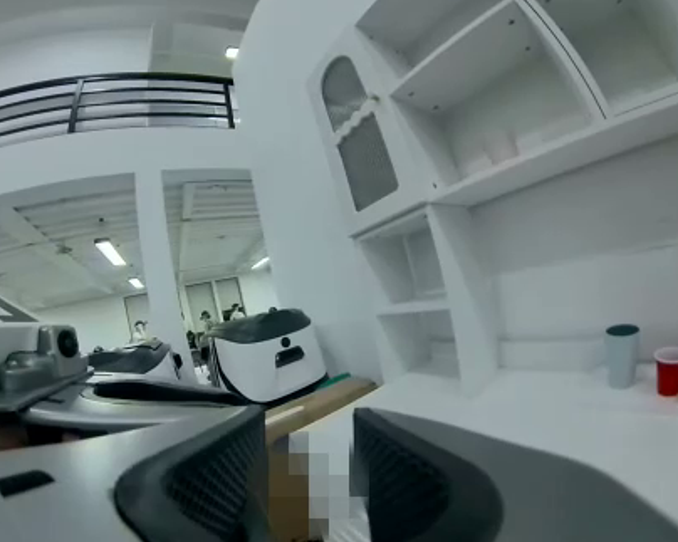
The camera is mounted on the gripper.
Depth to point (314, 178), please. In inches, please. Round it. It's roughly 54 inches from the lens.
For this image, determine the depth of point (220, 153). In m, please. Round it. It's about 2.04 meters away.
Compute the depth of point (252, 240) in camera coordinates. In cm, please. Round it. 386 centimeters.
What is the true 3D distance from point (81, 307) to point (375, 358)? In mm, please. I get 4934 millimeters.
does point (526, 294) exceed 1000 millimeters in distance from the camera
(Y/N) N
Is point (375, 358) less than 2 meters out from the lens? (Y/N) Y
